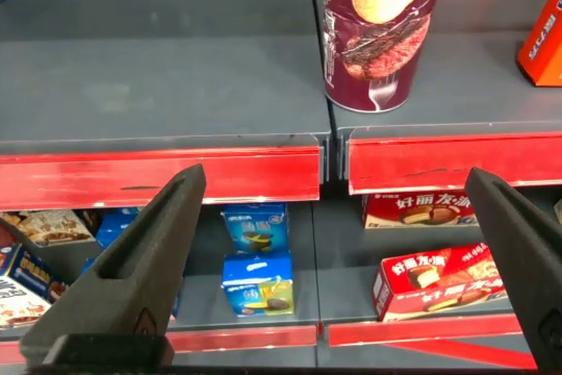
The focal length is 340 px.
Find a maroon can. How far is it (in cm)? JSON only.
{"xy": [374, 29], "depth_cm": 19.4}
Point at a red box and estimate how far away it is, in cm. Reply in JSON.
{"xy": [430, 281], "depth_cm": 46.0}
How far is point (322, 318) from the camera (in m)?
0.527
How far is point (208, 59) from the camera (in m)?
0.287
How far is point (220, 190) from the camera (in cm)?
24.1
